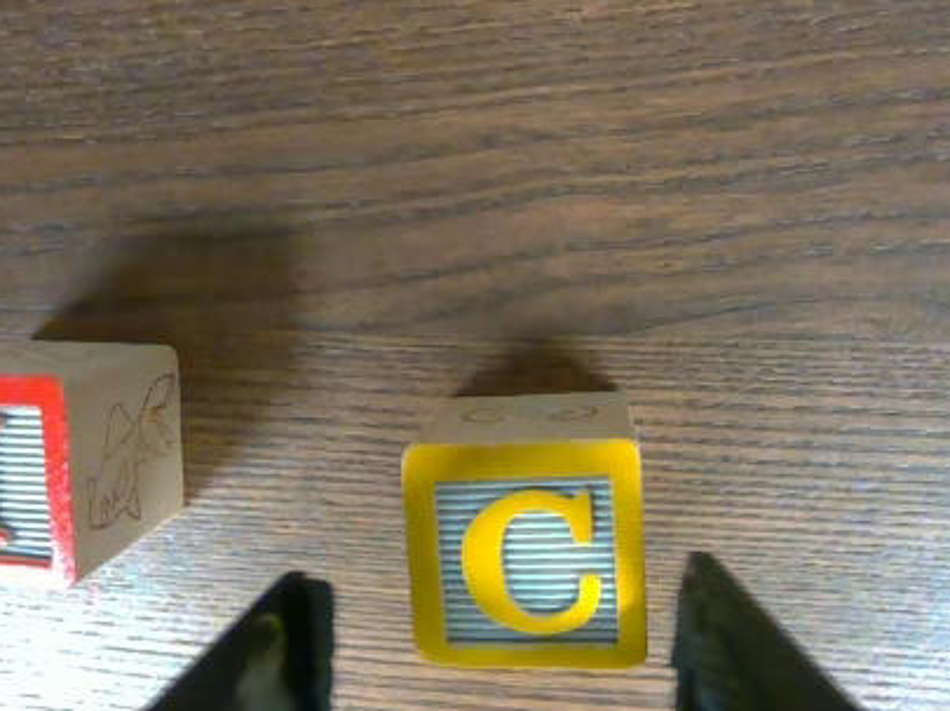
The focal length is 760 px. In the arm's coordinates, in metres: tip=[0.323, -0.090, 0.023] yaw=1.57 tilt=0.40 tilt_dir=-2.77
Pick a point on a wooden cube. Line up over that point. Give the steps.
Wooden cube: at (31, 465)
Going straight down, the gripper lands at: (470, 607)
Gap right in the picture ≈ -0.061 m
Gap up in the picture ≈ 0.015 m
Picture right, in the arm's axes = (cos(yaw), sin(yaw)) = (cos(1.57), sin(1.57)) = (0.001, 1.000)
Picture up, in the arm's axes = (-sin(yaw), cos(yaw)) = (-1.000, 0.001)
Move = gap right · picture right + gap up · picture up = -0.061 · (0.001, 1.000) + 0.015 · (-1.000, 0.001) = (-0.015, -0.061) m
New position = tip + move = (0.323, -0.090) + (-0.015, -0.061) = (0.308, -0.151) m
Length of the move = √((-0.015)² + (-0.061)²) = 0.063 m
Lined up to begin with (within 0.02 m)? 0.063 ≥ 0.02, so no
